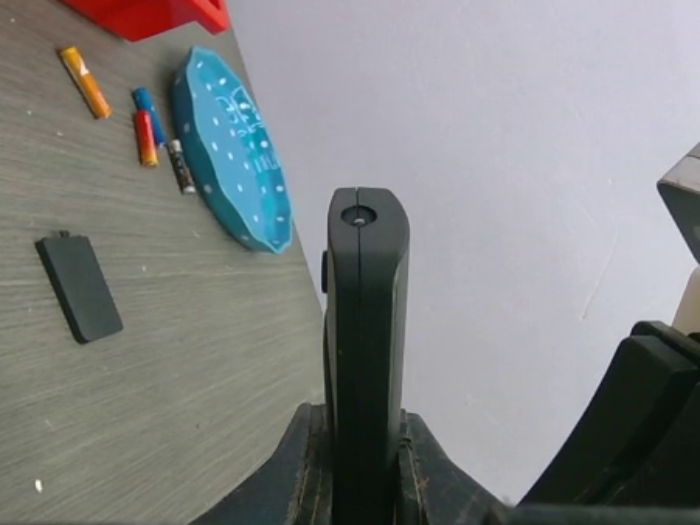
Work out how far left or right the blue battery seen at (145, 101) is from the claw. No need to be exact. 165 millimetres left
How far must you still advance to be level with the blue battery seen at (145, 101)? No need to be exact. 344 millimetres
